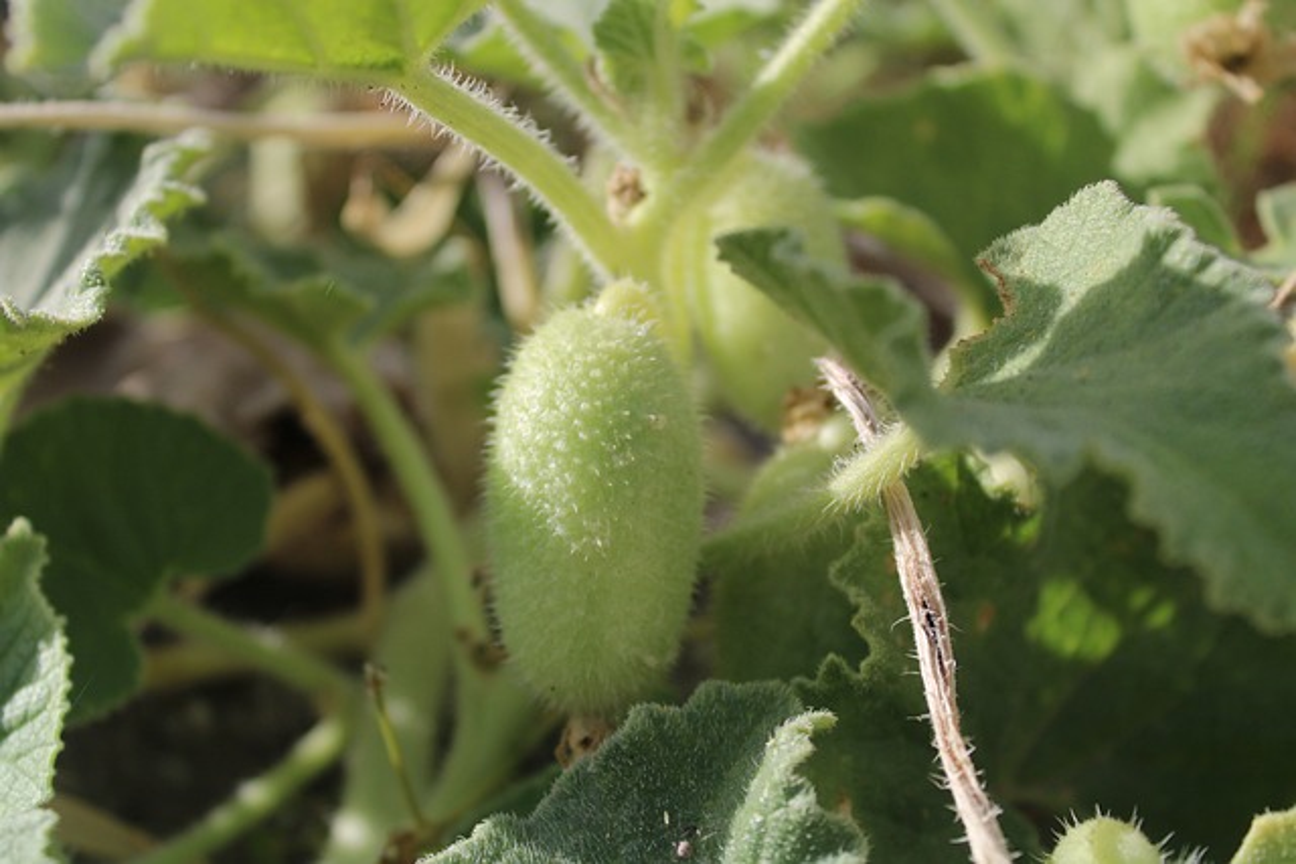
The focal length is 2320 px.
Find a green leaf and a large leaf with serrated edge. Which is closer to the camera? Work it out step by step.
Green leaf: pixel (964, 152), depth ≈ 32.0 cm
Large leaf with serrated edge: pixel (316, 284), depth ≈ 28.9 cm
Compare the depths: 28.9 < 32.0
Closer: large leaf with serrated edge
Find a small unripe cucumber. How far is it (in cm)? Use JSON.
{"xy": [596, 506], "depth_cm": 23.4}
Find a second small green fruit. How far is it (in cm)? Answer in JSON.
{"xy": [744, 308], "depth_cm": 27.2}
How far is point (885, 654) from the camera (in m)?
0.237
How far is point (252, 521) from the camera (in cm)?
29.2
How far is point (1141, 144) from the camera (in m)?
0.307
